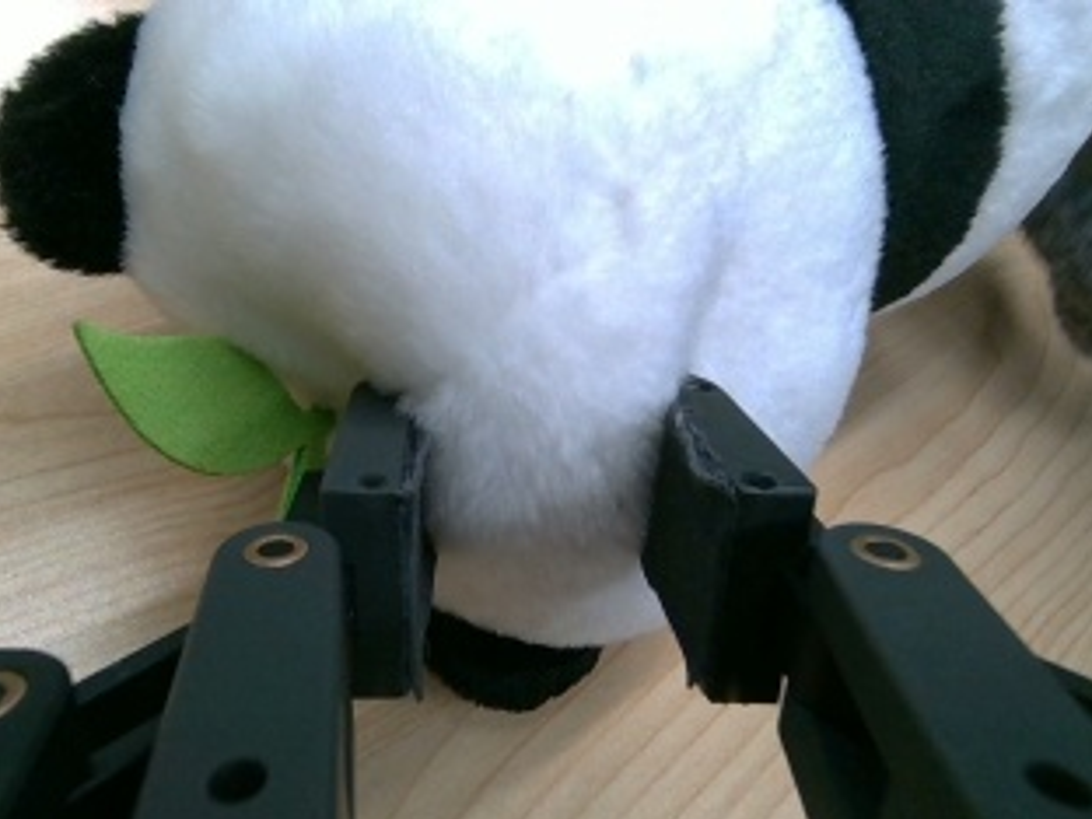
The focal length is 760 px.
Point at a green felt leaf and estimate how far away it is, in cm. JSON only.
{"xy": [194, 393], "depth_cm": 11.0}
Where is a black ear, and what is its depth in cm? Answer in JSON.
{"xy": [54, 120], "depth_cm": 11.0}
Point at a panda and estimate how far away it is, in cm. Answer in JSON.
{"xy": [512, 208], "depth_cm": 9.5}
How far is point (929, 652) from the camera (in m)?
0.06
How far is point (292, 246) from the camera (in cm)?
10.0
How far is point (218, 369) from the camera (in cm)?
11.1
